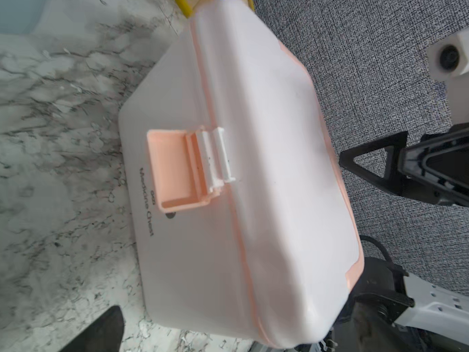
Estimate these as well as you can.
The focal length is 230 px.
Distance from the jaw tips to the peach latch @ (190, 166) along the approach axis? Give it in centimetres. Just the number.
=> 6.1
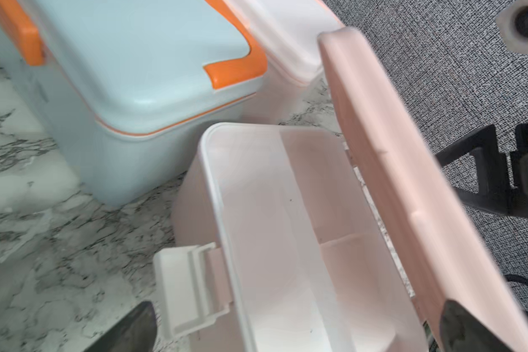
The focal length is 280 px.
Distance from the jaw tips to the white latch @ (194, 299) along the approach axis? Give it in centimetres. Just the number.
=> 4.7
